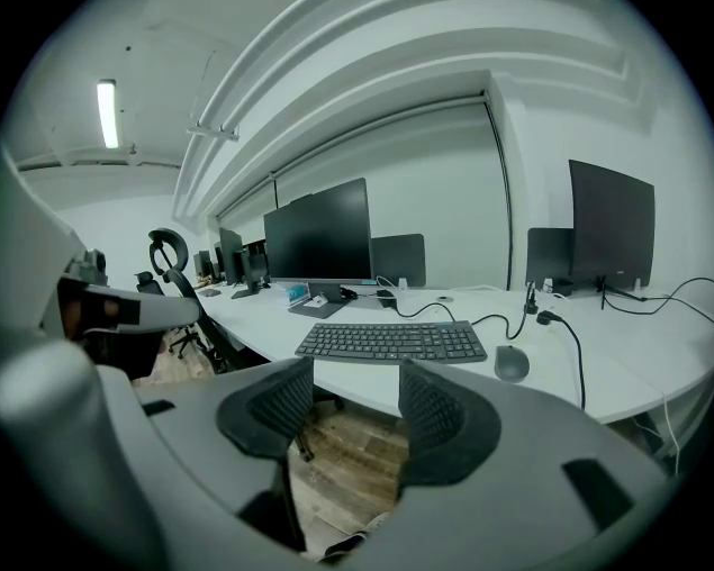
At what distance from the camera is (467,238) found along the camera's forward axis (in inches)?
31.10

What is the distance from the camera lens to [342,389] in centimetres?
27.8

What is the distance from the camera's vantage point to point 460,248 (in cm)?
82.2

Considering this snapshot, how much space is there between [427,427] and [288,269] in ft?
2.333

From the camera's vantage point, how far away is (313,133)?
879 millimetres

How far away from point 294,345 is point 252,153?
1.740 metres

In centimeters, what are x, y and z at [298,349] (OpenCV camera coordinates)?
(-14.1, 15.5, 38.8)

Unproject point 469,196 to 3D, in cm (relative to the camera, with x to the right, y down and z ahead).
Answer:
(58.1, -45.8, 71.8)

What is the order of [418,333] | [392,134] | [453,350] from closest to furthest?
[453,350] < [418,333] < [392,134]

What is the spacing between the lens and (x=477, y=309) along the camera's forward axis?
476 millimetres

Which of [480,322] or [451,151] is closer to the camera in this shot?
[480,322]

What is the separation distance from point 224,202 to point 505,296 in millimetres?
2856

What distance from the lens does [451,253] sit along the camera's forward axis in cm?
85.3

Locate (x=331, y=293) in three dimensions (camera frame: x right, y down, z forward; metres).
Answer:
(-0.106, 0.035, 0.692)

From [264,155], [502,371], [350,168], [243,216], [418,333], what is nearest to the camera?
[502,371]

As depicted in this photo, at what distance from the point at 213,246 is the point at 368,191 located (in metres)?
2.804

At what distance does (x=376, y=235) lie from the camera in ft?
3.428

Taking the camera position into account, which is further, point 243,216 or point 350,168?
point 243,216

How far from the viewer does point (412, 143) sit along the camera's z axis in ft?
2.504

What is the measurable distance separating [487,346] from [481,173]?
855 mm

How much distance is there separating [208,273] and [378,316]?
7.752 ft

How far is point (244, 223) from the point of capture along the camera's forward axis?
182.5 centimetres

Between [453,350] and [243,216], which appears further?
[243,216]
